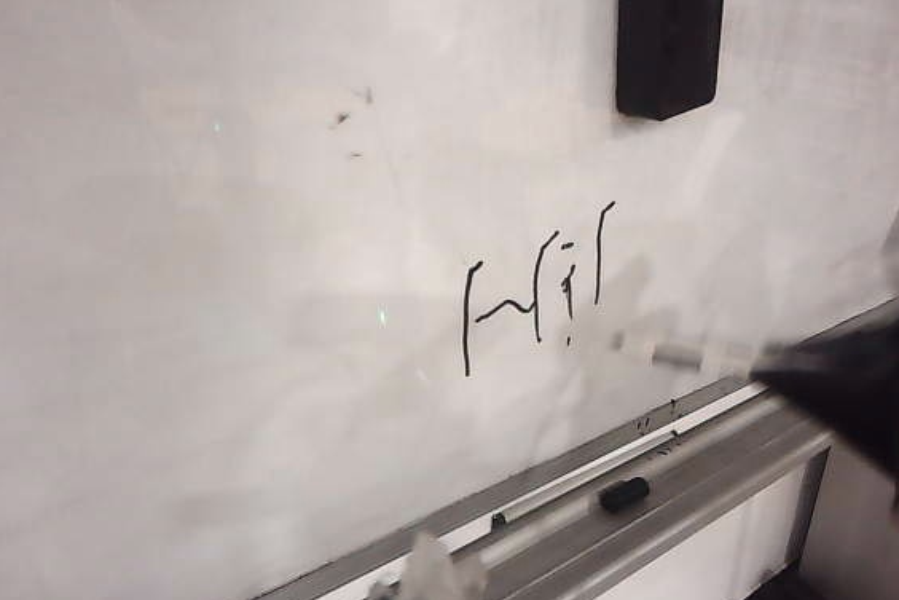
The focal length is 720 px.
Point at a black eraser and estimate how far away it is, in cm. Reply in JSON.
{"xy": [671, 27], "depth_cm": 34.7}
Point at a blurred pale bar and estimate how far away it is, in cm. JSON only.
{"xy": [679, 355], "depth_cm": 41.6}
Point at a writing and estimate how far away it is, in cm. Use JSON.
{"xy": [534, 297], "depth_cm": 39.9}
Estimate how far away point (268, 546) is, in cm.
35.0
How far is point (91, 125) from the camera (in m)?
0.236
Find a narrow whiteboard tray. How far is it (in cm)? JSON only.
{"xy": [644, 522], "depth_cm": 46.9}
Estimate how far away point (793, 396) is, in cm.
36.2
